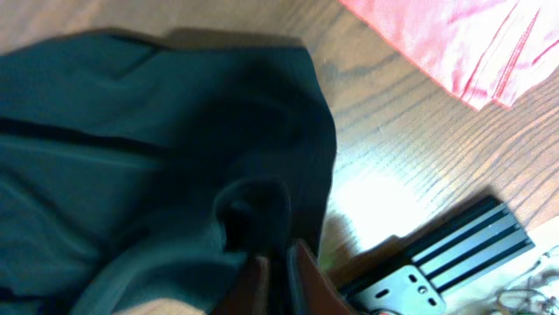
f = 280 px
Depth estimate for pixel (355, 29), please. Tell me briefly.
Looks like 25.6cm.

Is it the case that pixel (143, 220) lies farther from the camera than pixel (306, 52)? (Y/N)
Y

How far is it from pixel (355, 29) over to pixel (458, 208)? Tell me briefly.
It comes to 20.7cm.

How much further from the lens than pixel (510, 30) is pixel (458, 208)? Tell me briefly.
It's 4.9cm deeper.

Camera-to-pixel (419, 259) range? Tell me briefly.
It's 28.6cm away.

